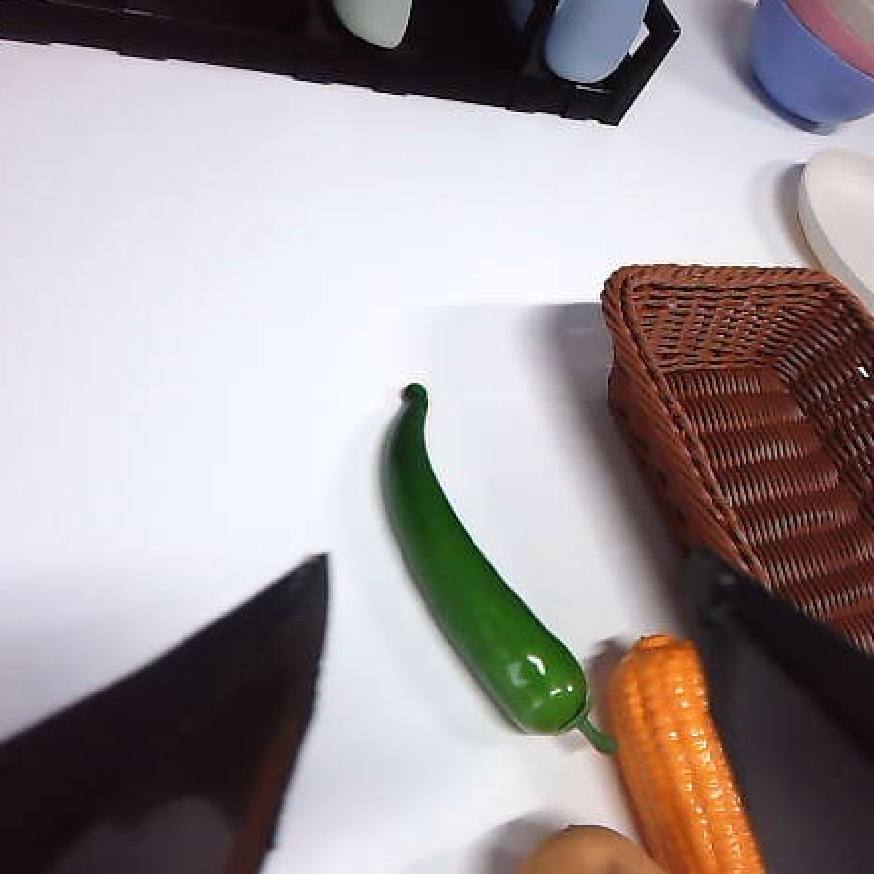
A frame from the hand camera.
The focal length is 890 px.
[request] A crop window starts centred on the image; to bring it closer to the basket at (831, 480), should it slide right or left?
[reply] right
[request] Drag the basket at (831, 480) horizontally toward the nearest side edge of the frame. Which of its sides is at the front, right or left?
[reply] right
